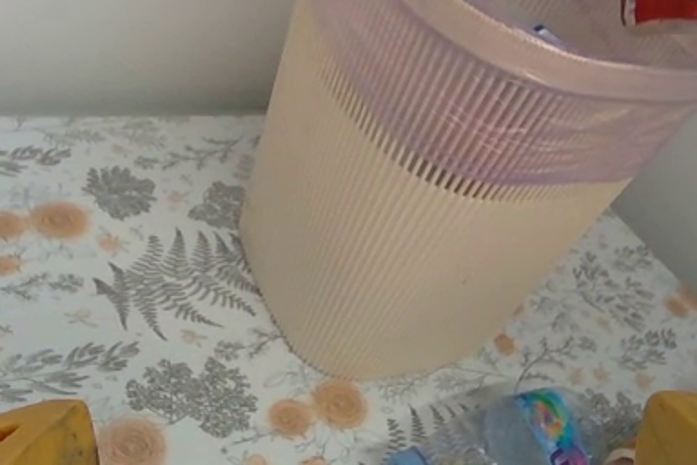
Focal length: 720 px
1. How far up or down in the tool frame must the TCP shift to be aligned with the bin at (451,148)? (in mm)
down: 85 millimetres
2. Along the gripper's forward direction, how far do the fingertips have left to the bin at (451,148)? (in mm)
about 285 millimetres
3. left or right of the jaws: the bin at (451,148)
right
